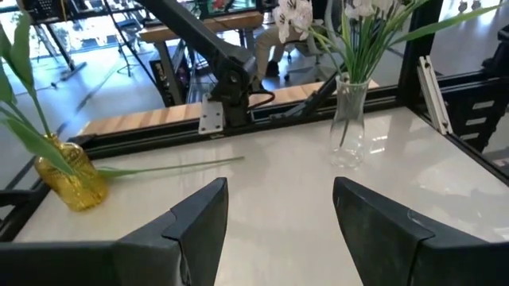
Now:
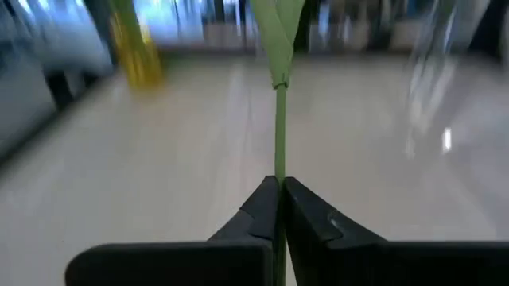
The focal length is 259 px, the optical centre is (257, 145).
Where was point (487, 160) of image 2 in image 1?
hidden
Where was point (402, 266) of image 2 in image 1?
on the gripper
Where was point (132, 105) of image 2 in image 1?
hidden
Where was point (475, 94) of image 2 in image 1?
[406, 169]
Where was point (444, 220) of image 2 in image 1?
out of view
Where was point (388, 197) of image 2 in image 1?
out of view
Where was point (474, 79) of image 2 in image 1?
[402, 149]
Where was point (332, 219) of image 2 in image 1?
on the gripper
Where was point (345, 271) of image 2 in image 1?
on the gripper
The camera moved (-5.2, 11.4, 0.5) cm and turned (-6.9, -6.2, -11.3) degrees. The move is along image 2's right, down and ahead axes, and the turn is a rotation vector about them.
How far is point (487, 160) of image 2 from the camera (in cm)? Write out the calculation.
Same point in image 1: hidden, so can't triangulate
Depth ≈ 28.0 cm
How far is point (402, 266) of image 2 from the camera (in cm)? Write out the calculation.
Same point in image 1: it moves with the camera, so can't triangulate
Depth ≈ 3.6 cm
